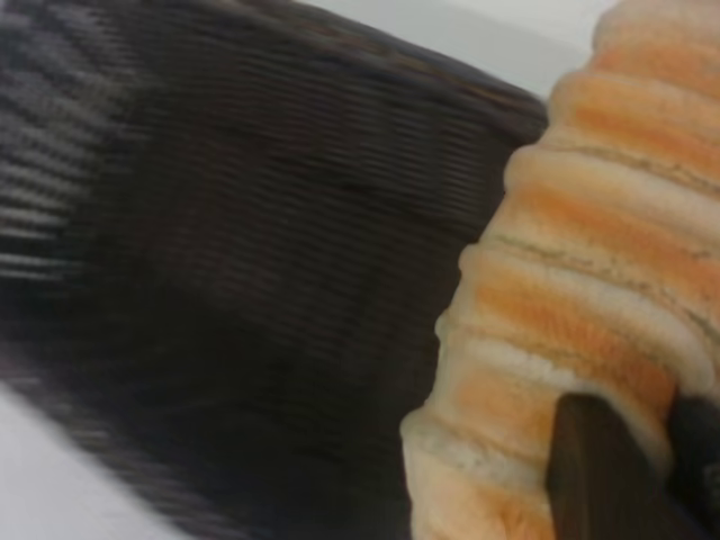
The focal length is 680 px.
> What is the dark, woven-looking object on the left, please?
It is a dark woven basket.
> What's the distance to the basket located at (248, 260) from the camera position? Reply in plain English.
The estimated depth of the basket located at (248, 260) from the camera is 35.9 centimeters.
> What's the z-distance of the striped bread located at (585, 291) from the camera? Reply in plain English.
From the viewpoint of this photo, the striped bread located at (585, 291) is 11.5 centimeters away.
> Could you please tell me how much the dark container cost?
Sorry, the photo can't tell me that.
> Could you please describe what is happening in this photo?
A ridged, golden-orange and cream item that looks like bread is on the right, with dark gripper fingers at the lower right. Behind it is a dark woven basket that appears empty and somewhat blurred. The basket is on a pale surface.
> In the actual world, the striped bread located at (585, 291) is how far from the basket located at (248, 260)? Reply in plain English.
The estimated distance from the basket located at (248, 260) to the striped bread located at (585, 291) is 26.2 centimeters.
